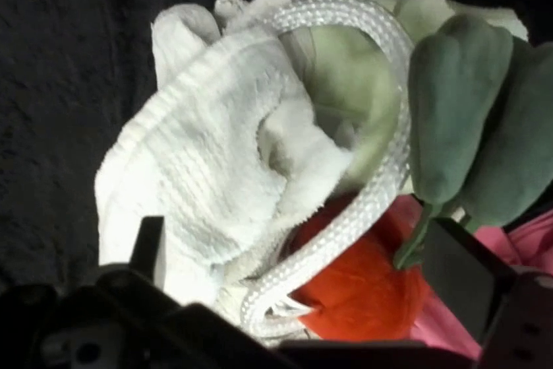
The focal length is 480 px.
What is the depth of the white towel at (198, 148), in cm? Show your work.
Physical size ≈ 10.6 cm
Opposite edges: (128, 122), (327, 197)
Size in the image = sqrt((327 - 128)^2 + (197 - 122)^2) = 213 px
Depth = focal length * physical size / size in the image = 480 * 10.6 / 213 = 23.9 cm
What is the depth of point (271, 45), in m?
0.224
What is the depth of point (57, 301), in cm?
10.8
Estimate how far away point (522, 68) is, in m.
0.168
